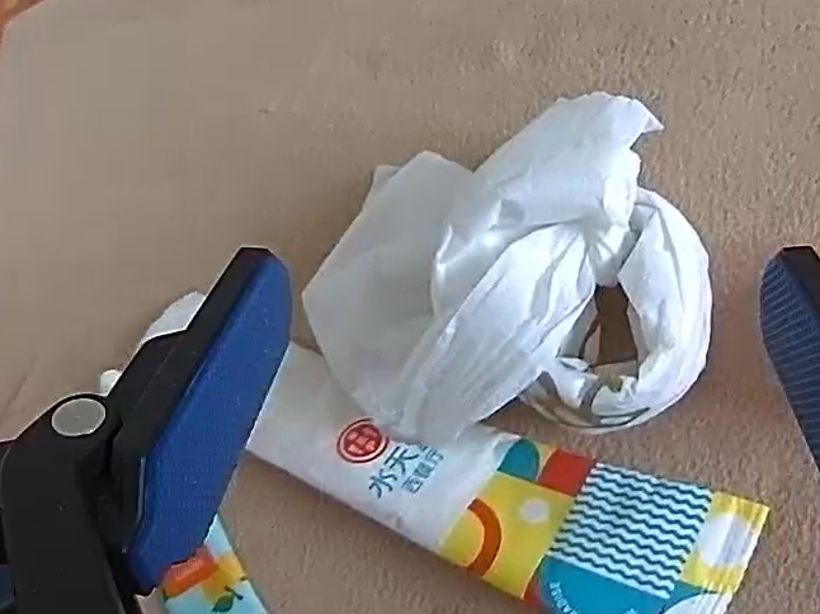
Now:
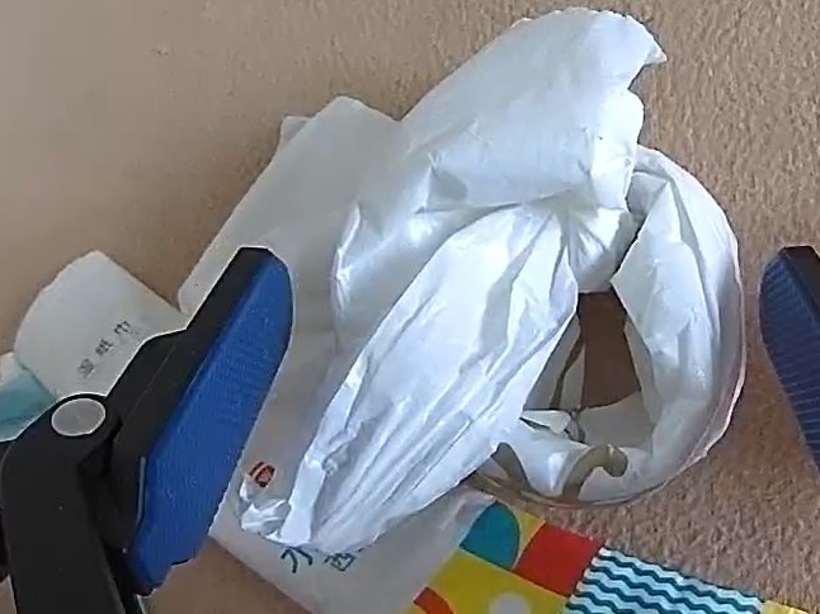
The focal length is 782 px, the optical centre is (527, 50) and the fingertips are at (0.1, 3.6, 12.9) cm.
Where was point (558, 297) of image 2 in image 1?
[582, 285]
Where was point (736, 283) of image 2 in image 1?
[705, 281]
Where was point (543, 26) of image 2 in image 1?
[576, 105]
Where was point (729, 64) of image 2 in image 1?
[712, 131]
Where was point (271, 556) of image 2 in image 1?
[362, 481]
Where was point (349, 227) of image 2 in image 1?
[444, 238]
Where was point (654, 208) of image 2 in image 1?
[646, 228]
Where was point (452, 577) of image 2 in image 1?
[493, 491]
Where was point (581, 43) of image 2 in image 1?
[600, 118]
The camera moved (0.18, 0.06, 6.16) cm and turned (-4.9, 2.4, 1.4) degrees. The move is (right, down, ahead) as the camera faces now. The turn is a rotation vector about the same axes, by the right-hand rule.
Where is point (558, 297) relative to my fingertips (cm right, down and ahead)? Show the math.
Match in image 1: (582, 285)
Lens distortion: small
With the camera's turn undone = (582, 285) rotated by (4.9, -2.4, -1.4) degrees = (553, 212)
Disparity in y = 212 − 297 = -85 px
Pixels from centre = 212 − 50 = 162 px
Depth = (focal length × move down − pixels from centre × move ahead) / disparity = (782 × 0.06 − 162 × 6.16) / (-85) = (46.92 − 997.92) / (-85) = -951 / (-85) = 11.2 cm
Right of the camera ≈ 0.5 cm
Down from the camera ≈ 3.7 cm
From the fingertips = (right, down, depth) − fingertips = (0.5, 3.7, 11.2) − (0.1, 3.6, 12.9) = (0.4, 0.1, -1.7) cm
Would the fingertips close on that exact spot? yes
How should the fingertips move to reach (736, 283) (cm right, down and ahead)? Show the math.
Match in image 1: (705, 281)
Lens distortion: significant, but it mostly cancels in the depth
With the camera's turn undone = (705, 281) rotated by (4.9, -2.4, -1.4) degrees = (672, 204)
Disparity in y = 204 − 283 = -79 px
Pixels from centre = 204 − 50 = 154 px
Depth = (focal length × move down − pixels from centre × move ahead) / disparity = (782 × 0.06 − 154 × 6.16) / (-79) = (46.92 − 948.64) / (-79) = -901.72 / (-79) = 11.4 cm
Right of the camera ≈ 3.2 cm
Down from the camera ≈ 3.6 cm
From the fingertips = (right, down, depth) − fingertips = (3.2, 3.6, 11.4) − (0.1, 3.6, 12.9) = (3.1, 0.0, -1.5) cm
Would the fingertips close on that exact spot? maybe
